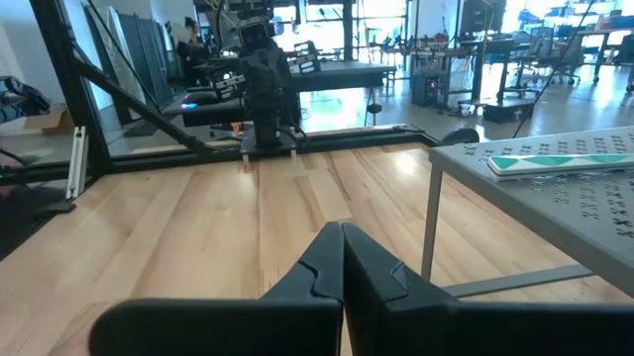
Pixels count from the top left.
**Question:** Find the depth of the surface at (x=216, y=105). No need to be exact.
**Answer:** 104 cm

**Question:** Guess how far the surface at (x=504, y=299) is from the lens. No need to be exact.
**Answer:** 31 cm

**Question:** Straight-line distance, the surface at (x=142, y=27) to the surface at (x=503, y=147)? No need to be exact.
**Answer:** 592 cm

